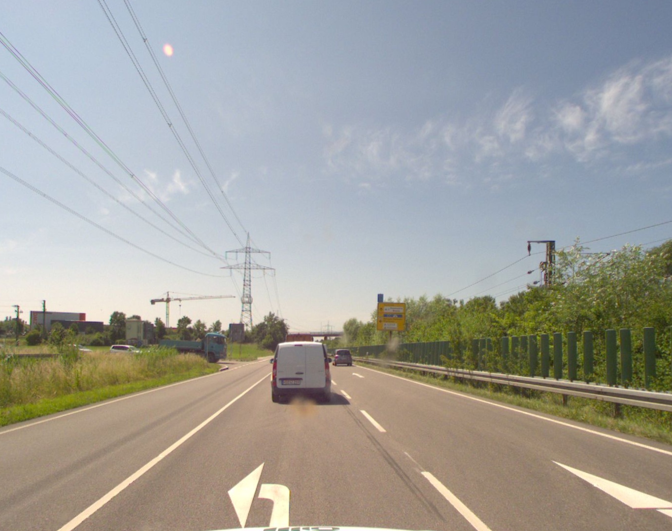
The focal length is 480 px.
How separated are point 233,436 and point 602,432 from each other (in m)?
6.53

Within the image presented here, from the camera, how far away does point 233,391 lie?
16987 mm

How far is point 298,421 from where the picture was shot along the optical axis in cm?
969

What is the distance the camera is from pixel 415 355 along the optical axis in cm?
2853

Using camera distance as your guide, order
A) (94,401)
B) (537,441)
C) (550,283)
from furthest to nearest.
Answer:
(550,283) > (94,401) > (537,441)

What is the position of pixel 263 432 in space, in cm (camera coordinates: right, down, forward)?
(-135, 302, 838)

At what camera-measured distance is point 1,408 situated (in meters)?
11.7

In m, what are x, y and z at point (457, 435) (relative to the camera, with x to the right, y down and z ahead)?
(2.10, 2.94, 8.21)

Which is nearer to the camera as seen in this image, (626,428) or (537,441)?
(537,441)

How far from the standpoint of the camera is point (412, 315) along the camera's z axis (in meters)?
44.0

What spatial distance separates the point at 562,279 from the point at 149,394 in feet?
51.3

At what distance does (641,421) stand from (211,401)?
10.6 m

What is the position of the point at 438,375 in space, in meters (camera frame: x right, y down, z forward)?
(5.11, 5.55, 24.19)

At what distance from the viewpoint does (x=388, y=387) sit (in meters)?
18.8

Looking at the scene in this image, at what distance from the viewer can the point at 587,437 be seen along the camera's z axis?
27.0 ft

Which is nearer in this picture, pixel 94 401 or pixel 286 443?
pixel 286 443

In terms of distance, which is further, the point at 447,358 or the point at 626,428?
the point at 447,358

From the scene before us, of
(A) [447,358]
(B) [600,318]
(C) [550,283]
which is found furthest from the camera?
(A) [447,358]

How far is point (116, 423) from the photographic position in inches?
372

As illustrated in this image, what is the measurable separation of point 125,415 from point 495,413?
8893 mm

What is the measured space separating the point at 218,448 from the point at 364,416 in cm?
431

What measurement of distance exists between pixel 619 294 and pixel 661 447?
10.3 m

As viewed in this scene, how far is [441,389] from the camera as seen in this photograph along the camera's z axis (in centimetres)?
1792
